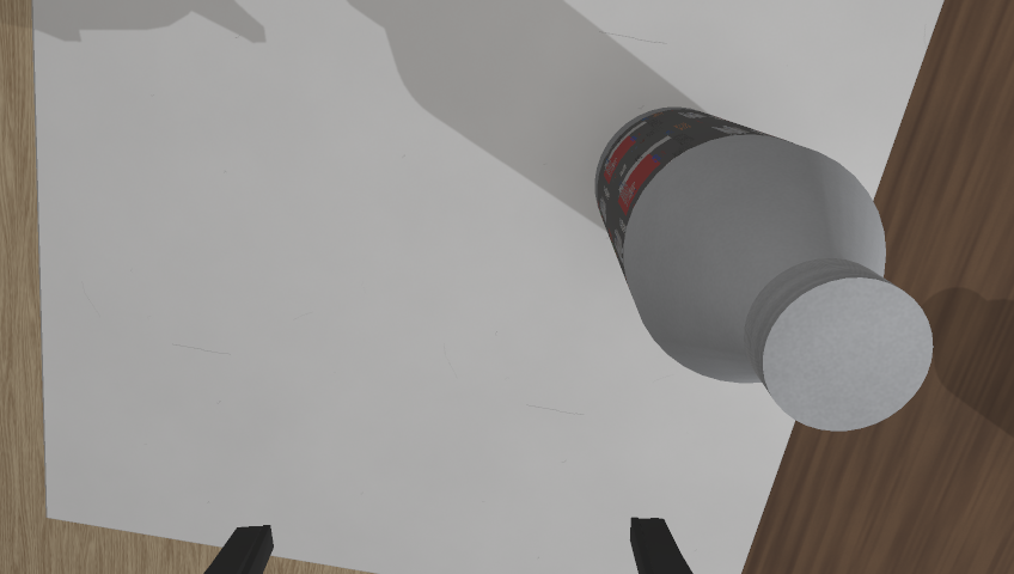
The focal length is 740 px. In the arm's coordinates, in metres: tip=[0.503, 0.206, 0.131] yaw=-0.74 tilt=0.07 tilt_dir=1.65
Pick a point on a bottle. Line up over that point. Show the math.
Bottle: at (745, 251)
Where the gripper would land: (504, 246)
Error right in the image ≈ 0.060 m
Error up in the image ≈ 0.040 m
Image right, in the arm's axes = (cos(yaw), sin(yaw)) = (cos(-0.74), sin(-0.74)) = (0.738, -0.674)
Image up, in the arm's axes = (-sin(yaw), cos(yaw)) = (0.674, 0.738)
Move = error right × image right + error up × image up = 0.060 × (0.738, -0.674) + 0.040 × (0.674, 0.738) = (0.071, -0.011) m
Target = tip + move = (0.503, 0.206) + (0.071, -0.011) = (0.574, 0.195) m
Distance to move = √(0.071² + (-0.011)²) = 0.072 m
Lined up to begin with (within 0.02 m)? 0.072 ≥ 0.02, so no
